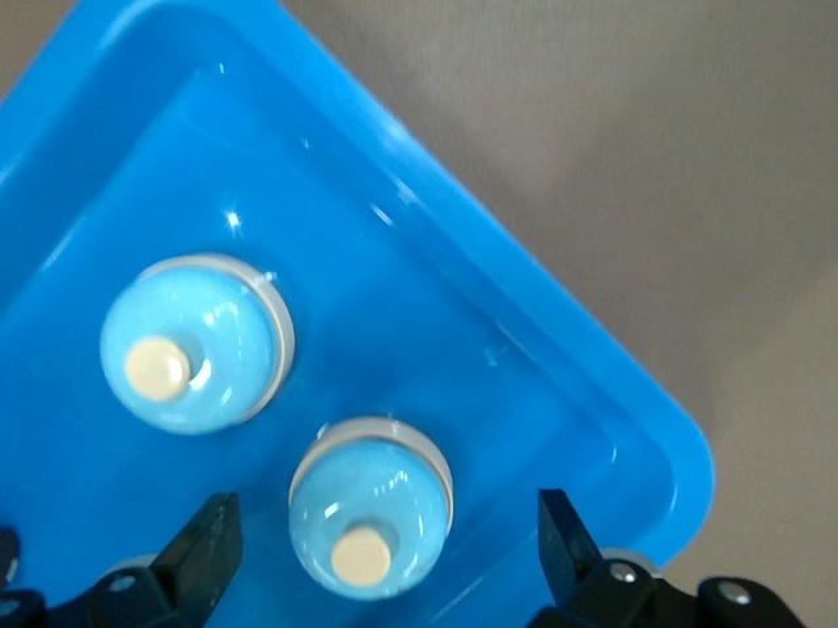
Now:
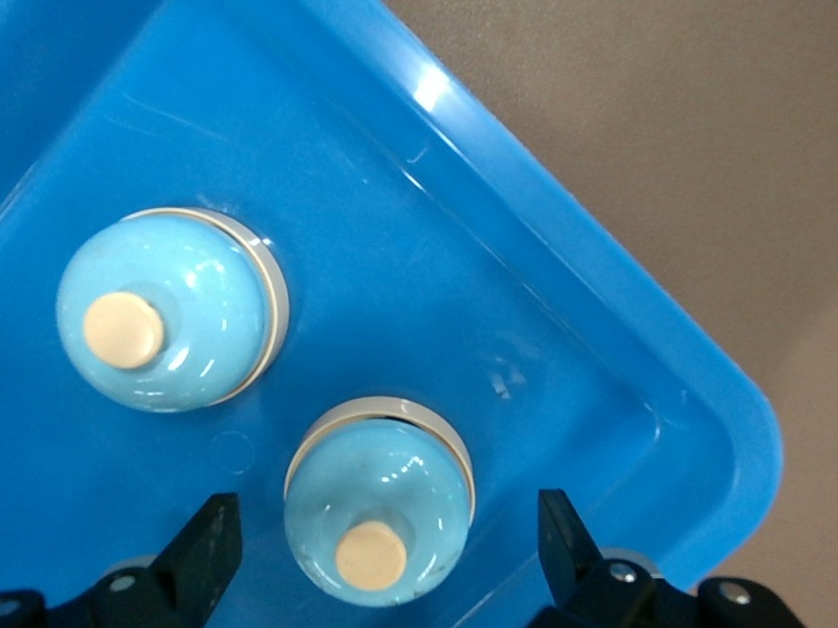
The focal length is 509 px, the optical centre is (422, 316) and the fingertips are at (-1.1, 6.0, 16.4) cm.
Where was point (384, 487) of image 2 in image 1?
[374, 499]
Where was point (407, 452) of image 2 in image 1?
[395, 469]
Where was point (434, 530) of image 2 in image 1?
[415, 536]
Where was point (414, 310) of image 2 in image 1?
[401, 344]
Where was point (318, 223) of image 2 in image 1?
[317, 262]
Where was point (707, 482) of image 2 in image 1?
[654, 492]
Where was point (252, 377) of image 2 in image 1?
[263, 401]
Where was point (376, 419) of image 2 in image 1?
[369, 440]
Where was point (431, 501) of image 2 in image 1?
[413, 511]
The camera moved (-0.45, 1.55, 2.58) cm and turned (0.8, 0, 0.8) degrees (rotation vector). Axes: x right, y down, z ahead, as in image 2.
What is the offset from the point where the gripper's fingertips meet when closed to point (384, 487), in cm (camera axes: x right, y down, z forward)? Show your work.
Match in image 1: (374, 499)
Lens distortion: small
Corrected for the turn = (374, 499) rotated by (-0.8, 0, -0.8) degrees = (376, 508)
Disparity in y = 508 - 487 = 21 px
Pixels from centre = 508 - 316 = 192 px
Depth = (focal length · move down - pixels from centre · move ahead) / disparity = (509 · 1.55 - 192 · 2.58) / 21 = (788.95 - 495.36) / 21 = 293.59 / 21 = 14.0 cm
Right of the camera = (x - centre x) · depth / focal length = (384 - 422) · 14.0 / 509 = -1.0 cm
Down from the camera = (y - centre y) · depth / focal length = (487 - 316) · 14.0 / 509 = 4.7 cm
Offset = (right, down, depth) - fingertips = (-1.0, 4.7, 14.0) - (-1.1, 6.0, 16.4) = (0.1, -1.3, -2.4) cm
Between the fingers? maybe
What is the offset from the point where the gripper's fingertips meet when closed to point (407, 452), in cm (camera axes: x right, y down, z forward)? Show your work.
Match in image 1: (395, 469)
Lens distortion: small
Corrected for the turn = (395, 469) rotated by (-0.8, 0, -0.8) degrees = (397, 477)
Disparity in y = 477 - 452 = 25 px
Pixels from centre = 477 - 316 = 161 px
Depth = (focal length · move down - pixels from centre · move ahead) / disparity = (509 · 1.55 - 161 · 2.58) / 25 = (788.95 - 415.38) / 25 = 373.57 / 25 = 14.9 cm
Right of the camera = (x - centre x) · depth / focal length = (407 - 422) · 14.9 / 509 = -0.4 cm
Down from the camera = (y - centre y) · depth / focal length = (452 - 316) · 14.9 / 509 = 4.0 cm
Offset = (right, down, depth) - fingertips = (-0.4, 4.0, 14.9) - (-1.1, 6.0, 16.4) = (0.7, -2.0, -1.5) cm
Between the fingers? no
